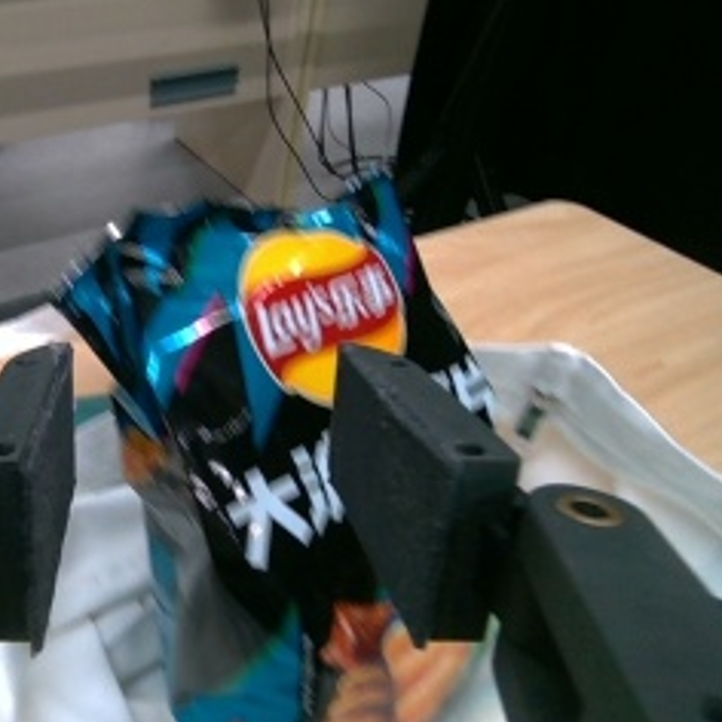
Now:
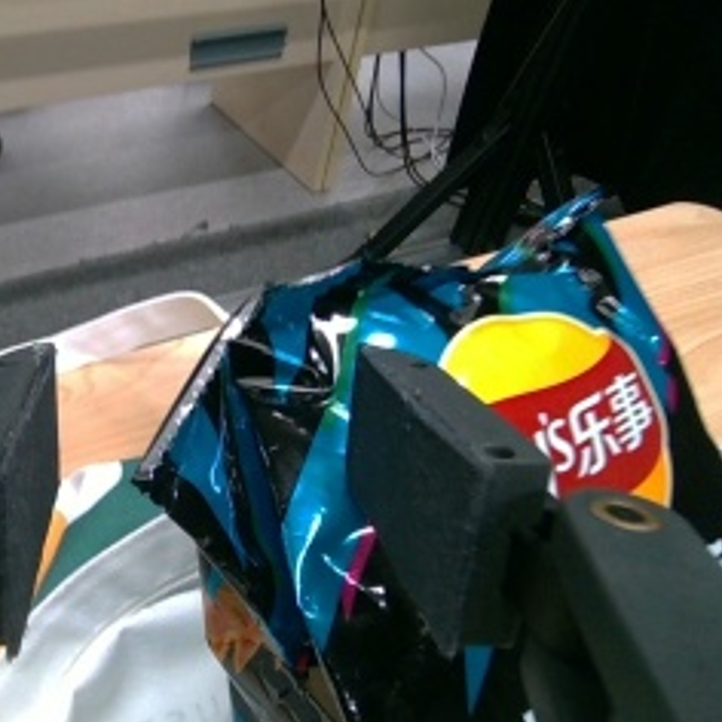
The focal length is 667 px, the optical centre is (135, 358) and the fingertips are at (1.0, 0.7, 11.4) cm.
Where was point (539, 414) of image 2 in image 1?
[306, 283]
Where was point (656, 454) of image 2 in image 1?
[395, 320]
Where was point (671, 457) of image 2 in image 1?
[406, 322]
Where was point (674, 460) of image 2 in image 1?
[408, 324]
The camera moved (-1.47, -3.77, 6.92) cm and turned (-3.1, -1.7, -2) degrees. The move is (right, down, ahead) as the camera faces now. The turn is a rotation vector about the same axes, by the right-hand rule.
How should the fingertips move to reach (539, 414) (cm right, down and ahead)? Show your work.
Match in image 1: (306, 283)
Lens distortion: small
Without the rotation = (306, 283) rotated by (3.1, 1.7, 2) degrees = (332, 252)
Disparity in x = 332 - 539 = -207 px
Pixels from centre = 332 - 135 = 197 px
Depth = (focal length * move right - pixels from centre * move ahead) / disparity = (667 * (-1.47) - 197 * 6.92) / (-207) = (-980.49 - 1363.24) / (-207) = -2343.73 / (-207) = 11.3 cm
Right of the camera = (x - centre x) * depth / focal length = (539 - 135) * 11.3 / 667 = 6.8 cm
Down from the camera = (y - centre y) * depth / focal length = (414 - 358) * 11.3 / 667 = 0.9 cm
Offset = (right, down, depth) - fingertips = (6.8, 0.9, 11.3) - (1.0, 0.7, 11.4) = (5.8, 0.2, -0.1) cm
Between the fingers? no
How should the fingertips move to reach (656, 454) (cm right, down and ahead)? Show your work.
Match in image 1: (395, 320)
Lens distortion: small
Without the rotation = (395, 320) rotated by (3.1, 1.7, 2) degrees = (421, 293)
Disparity in x = 421 - 656 = -235 px
Pixels from centre = 421 - 135 = 286 px
Depth = (focal length * move right - pixels from centre * move ahead) / disparity = (667 * (-1.47) - 286 * 6.92) / (-235) = (-980.49 - 1979.12) / (-235) = -2959.61 / (-235) = 12.6 cm
Right of the camera ~ 10.0 cm
Down from the camera ~ 1.8 cm
Offset = (right, down, depth) - fingertips = (10.0, 1.8, 12.6) - (1.0, 0.7, 11.4) = (9.0, 1.1, 1.2) cm
Between the fingers? no
